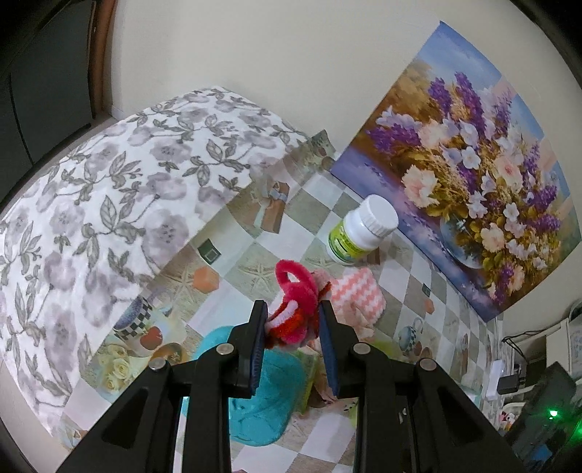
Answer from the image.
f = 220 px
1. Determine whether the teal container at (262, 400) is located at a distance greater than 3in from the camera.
yes
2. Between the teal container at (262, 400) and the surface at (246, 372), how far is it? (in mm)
I'd say 83mm.
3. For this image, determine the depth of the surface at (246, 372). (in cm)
Depth: 6.9cm.
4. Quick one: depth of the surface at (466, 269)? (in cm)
38.3cm, roughly.
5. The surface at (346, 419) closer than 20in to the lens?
yes
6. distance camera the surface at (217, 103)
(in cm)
The camera is 40.5cm from the surface at (217, 103).
